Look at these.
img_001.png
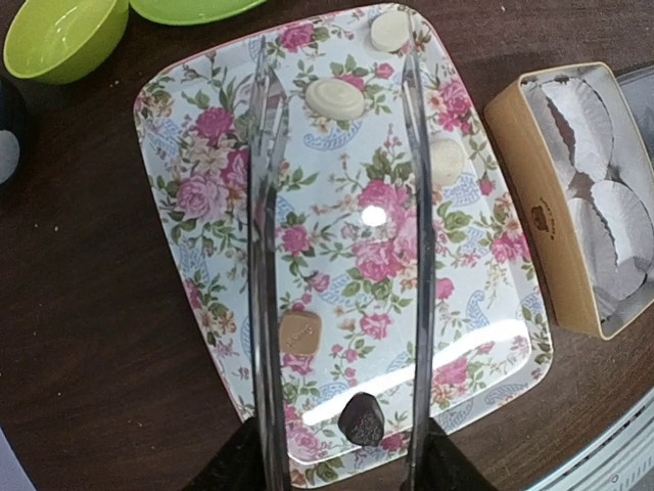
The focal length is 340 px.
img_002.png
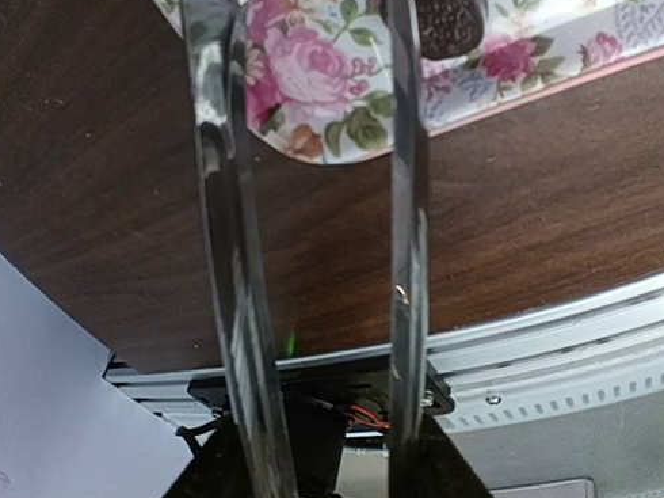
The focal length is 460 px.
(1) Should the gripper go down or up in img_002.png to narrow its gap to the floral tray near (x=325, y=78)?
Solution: up
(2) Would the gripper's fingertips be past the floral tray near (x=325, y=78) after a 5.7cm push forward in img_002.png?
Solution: no
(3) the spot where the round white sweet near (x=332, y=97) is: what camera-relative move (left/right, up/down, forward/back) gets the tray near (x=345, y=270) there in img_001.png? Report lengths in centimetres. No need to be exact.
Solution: 1cm left, 11cm up, 1cm back
